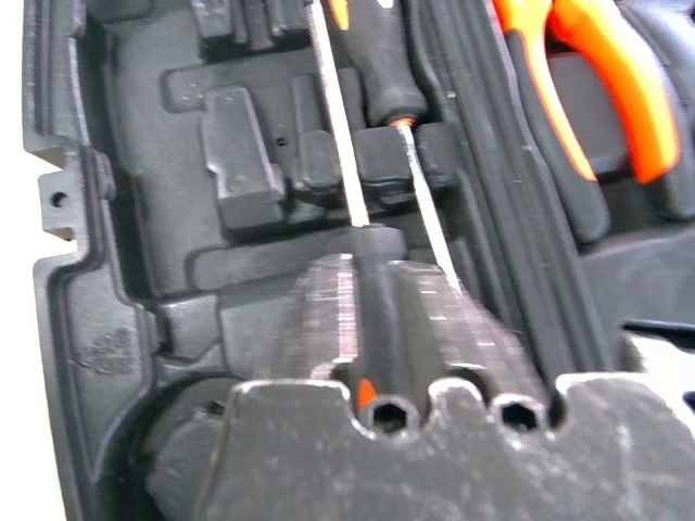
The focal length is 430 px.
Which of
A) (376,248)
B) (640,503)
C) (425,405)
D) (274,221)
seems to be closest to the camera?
(640,503)

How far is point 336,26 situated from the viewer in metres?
0.155

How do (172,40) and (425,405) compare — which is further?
(172,40)

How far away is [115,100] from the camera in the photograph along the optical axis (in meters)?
0.159

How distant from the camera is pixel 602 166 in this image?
147 mm

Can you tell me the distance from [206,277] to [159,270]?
0.64 inches

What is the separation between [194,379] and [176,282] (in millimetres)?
34

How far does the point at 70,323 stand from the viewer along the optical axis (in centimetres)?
12.3

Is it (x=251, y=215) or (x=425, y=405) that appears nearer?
(x=425, y=405)

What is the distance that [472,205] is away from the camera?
0.449 feet

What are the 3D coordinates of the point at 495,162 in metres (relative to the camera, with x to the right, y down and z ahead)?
(0.048, -0.031, 0.135)

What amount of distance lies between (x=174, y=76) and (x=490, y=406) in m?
0.160

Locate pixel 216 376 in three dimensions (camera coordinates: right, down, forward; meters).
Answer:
(-0.037, 0.035, 0.127)

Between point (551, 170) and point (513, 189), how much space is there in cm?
1.4

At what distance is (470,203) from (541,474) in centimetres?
10.1

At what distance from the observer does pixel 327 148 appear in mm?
138

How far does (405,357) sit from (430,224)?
5.8 cm

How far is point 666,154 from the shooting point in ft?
0.459

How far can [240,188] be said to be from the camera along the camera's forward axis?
0.440 ft

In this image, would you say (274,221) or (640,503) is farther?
(274,221)

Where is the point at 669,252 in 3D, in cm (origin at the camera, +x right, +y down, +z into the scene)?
(10.3, -0.2, 13.3)

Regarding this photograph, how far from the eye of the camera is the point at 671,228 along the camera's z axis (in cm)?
13.7

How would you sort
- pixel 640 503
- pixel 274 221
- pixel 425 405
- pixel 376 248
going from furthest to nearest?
pixel 274 221, pixel 376 248, pixel 425 405, pixel 640 503
